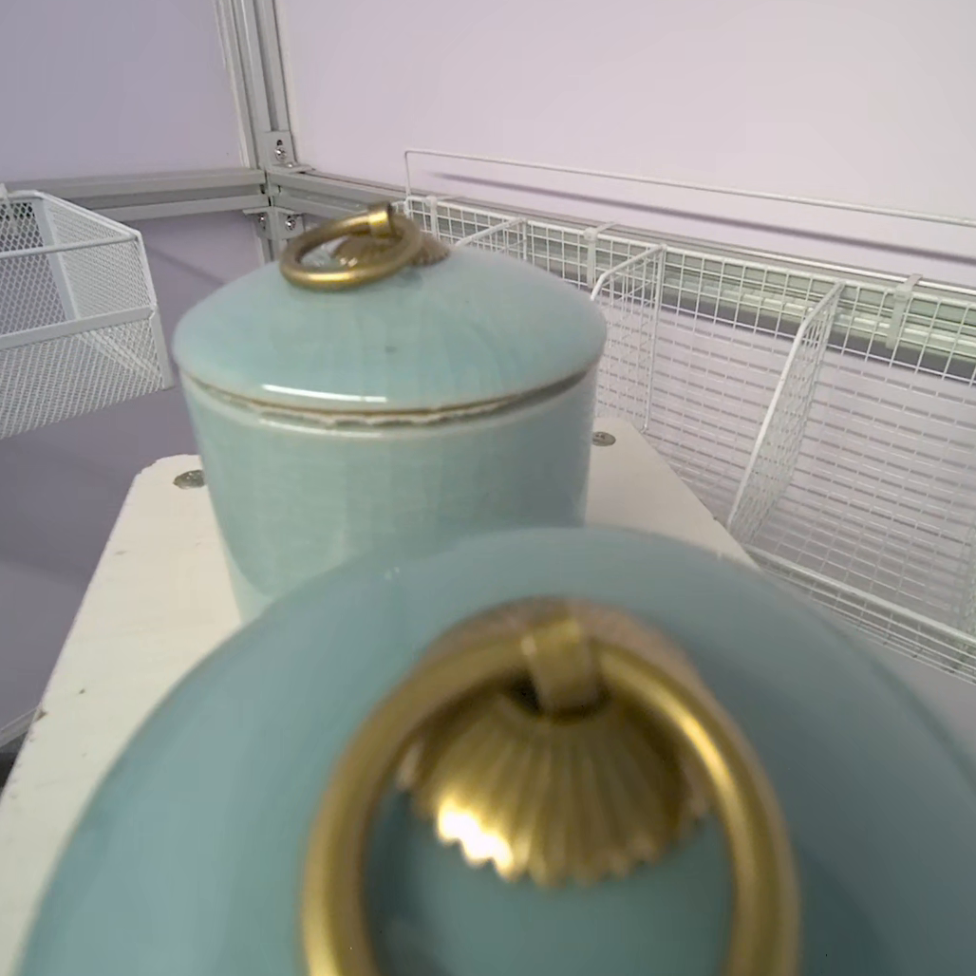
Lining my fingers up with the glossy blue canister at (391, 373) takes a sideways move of 0.9 in left.
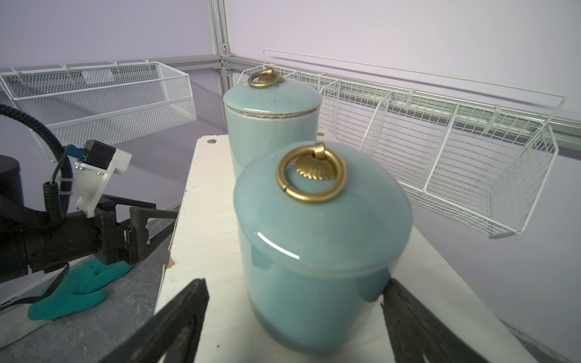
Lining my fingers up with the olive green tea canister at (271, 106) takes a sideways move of 0.6 in left.
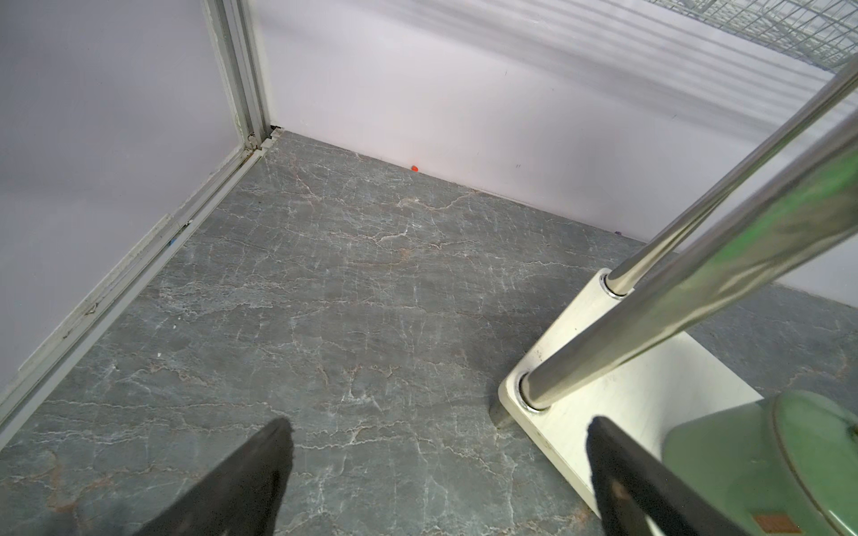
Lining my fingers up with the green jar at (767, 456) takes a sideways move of 7.2 in right.
